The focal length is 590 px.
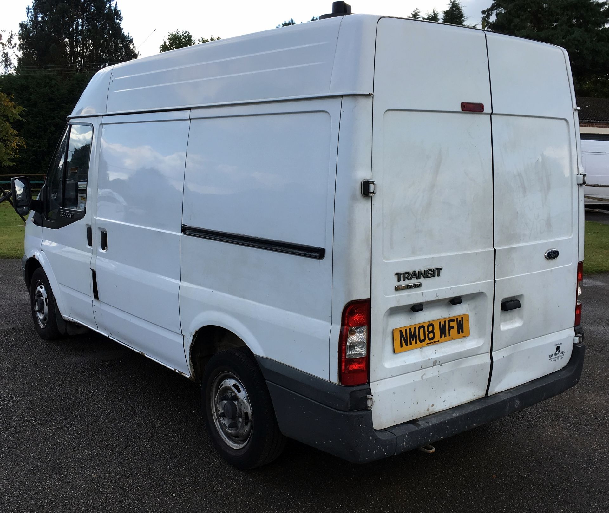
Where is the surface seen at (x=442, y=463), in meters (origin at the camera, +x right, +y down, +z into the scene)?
(0.86, 1.29, 3.67)

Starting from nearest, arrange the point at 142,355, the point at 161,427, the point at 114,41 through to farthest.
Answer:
the point at 161,427 < the point at 142,355 < the point at 114,41

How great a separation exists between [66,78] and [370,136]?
40705 mm

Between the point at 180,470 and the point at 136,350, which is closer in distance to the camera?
the point at 180,470

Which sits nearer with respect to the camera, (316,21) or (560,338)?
(316,21)

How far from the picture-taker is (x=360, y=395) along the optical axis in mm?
2842

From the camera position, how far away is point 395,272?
2904 millimetres

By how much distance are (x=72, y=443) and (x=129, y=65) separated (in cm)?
274

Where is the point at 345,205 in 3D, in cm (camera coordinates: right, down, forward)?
(19, -24, 274)

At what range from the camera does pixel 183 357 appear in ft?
13.0

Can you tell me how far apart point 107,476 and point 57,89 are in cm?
2783

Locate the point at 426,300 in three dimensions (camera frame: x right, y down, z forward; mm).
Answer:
(625, 228, 3031)

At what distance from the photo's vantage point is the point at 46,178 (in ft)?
18.3

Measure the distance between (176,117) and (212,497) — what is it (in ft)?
7.76

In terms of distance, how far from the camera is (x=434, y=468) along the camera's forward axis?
11.8ft

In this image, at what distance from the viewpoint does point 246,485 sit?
3.43m

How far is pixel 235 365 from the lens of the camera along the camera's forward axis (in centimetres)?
346

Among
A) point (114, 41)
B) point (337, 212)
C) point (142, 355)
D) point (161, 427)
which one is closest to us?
point (337, 212)

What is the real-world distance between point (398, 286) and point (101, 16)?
198 feet

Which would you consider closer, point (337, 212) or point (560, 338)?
point (337, 212)

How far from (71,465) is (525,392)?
279 cm

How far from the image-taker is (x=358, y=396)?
112 inches

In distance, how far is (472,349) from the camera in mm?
3268
